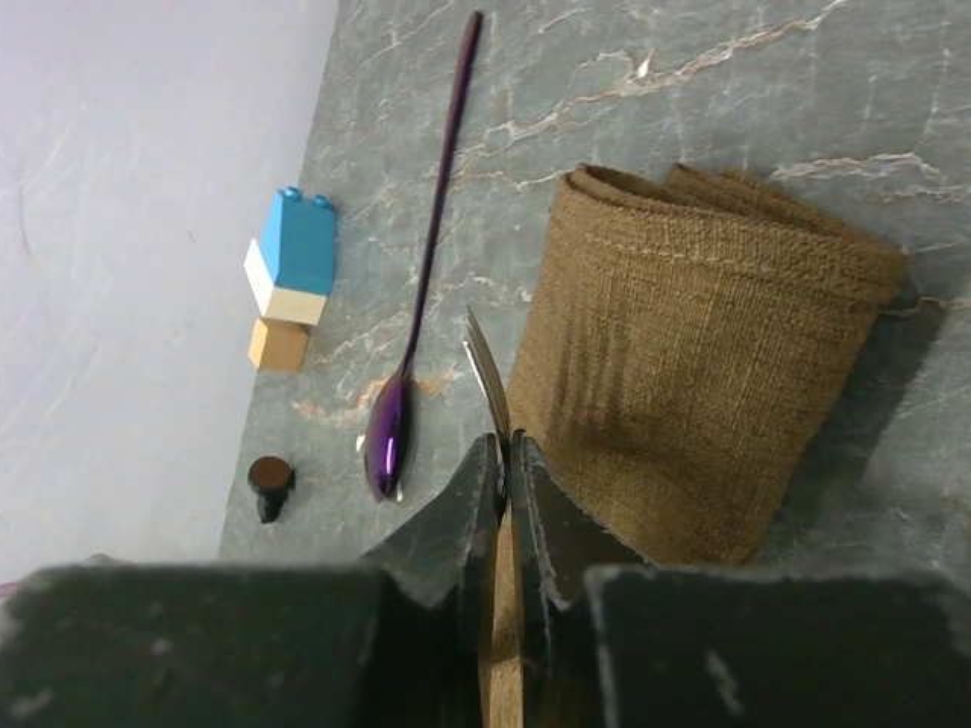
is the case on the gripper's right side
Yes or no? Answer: yes
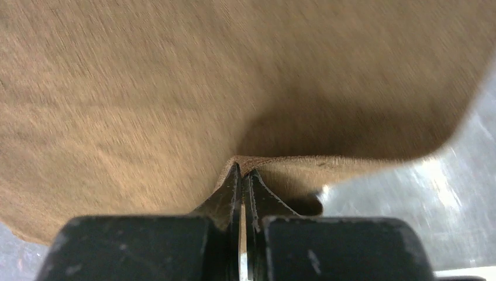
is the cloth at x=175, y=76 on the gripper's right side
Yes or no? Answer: no
